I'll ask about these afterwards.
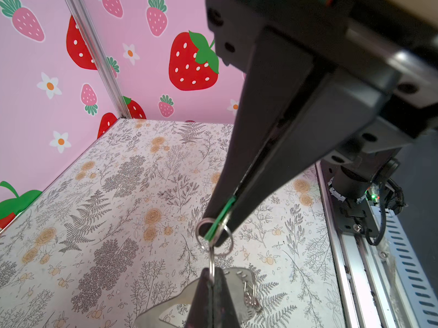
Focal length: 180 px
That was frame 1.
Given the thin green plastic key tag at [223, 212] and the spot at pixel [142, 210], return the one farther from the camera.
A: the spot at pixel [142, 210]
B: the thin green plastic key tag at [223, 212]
A

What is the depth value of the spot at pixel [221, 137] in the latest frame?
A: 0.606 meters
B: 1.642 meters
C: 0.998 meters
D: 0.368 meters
A

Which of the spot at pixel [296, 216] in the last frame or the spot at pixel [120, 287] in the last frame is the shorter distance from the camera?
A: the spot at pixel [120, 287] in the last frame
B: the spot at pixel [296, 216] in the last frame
A

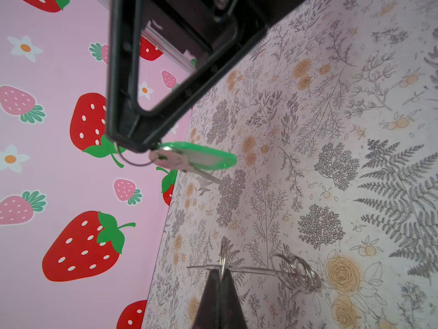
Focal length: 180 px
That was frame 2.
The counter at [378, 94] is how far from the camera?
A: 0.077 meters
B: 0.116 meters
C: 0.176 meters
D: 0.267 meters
D

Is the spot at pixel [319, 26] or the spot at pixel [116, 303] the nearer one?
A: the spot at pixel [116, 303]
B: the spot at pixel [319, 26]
B

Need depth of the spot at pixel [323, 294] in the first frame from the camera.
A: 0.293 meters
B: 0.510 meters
A

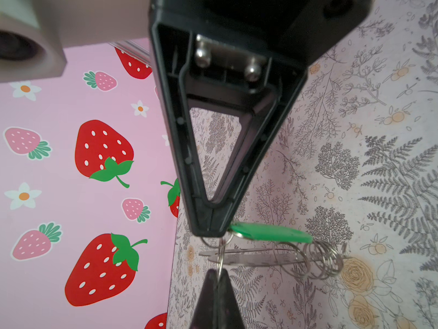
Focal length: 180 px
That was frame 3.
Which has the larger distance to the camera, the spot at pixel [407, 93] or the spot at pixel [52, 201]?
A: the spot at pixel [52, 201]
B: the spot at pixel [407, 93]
A

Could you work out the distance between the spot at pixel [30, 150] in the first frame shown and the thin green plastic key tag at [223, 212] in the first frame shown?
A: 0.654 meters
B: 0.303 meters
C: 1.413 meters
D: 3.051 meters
A

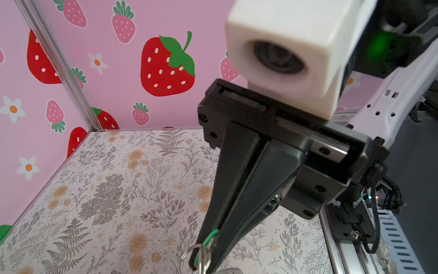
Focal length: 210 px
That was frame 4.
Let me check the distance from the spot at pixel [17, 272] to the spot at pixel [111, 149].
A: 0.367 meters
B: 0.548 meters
A

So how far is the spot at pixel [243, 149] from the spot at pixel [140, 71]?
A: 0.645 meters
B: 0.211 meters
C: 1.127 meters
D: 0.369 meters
A

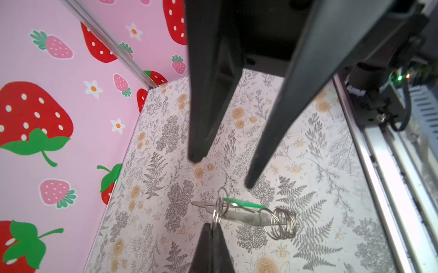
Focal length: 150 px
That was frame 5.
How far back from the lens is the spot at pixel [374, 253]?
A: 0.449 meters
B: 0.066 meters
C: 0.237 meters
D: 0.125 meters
C

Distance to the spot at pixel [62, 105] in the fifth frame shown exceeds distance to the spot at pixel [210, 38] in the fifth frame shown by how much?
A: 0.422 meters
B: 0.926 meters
A

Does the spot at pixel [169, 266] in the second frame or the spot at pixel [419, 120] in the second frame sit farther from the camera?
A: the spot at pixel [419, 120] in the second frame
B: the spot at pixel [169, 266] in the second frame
B

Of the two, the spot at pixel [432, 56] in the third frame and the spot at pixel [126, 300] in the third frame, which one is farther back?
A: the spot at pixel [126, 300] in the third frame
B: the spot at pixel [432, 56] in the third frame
A

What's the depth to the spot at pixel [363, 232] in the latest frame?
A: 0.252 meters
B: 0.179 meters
A

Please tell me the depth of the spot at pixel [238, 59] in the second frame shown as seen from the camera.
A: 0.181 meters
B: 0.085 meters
B

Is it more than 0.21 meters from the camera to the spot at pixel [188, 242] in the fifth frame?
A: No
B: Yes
B

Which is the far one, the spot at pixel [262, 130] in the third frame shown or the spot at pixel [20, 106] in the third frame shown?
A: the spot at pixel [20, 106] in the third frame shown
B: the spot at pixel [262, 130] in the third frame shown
A

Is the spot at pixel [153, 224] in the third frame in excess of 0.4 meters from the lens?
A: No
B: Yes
B

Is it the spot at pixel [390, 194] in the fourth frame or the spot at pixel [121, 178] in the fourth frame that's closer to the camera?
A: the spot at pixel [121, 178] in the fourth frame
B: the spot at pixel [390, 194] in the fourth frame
B

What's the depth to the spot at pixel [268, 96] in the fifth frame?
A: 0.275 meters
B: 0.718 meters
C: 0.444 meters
C

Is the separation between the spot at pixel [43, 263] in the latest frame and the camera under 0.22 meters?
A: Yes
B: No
B

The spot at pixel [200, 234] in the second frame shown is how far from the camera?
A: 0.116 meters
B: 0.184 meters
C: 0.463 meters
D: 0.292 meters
C

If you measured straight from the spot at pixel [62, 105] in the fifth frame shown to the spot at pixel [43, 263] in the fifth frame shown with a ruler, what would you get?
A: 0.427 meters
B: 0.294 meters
A

